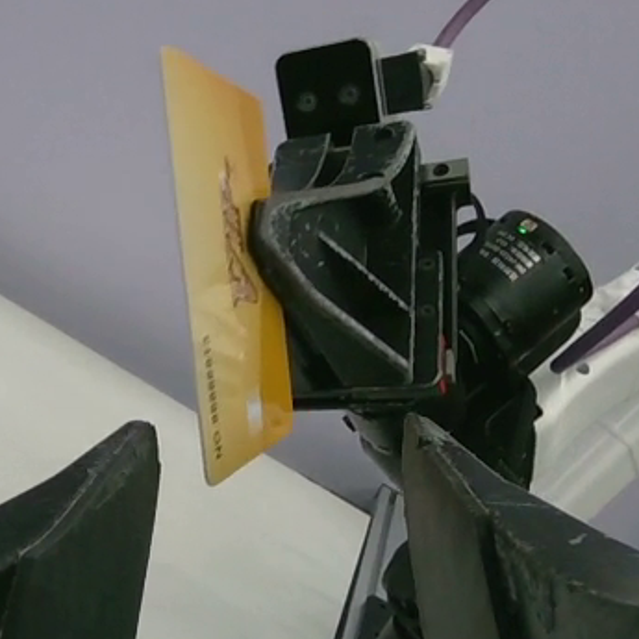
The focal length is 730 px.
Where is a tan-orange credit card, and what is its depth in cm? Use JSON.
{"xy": [215, 117], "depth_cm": 15.6}
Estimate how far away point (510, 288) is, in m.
0.311
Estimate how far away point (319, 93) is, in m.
0.295
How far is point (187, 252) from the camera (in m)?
0.139
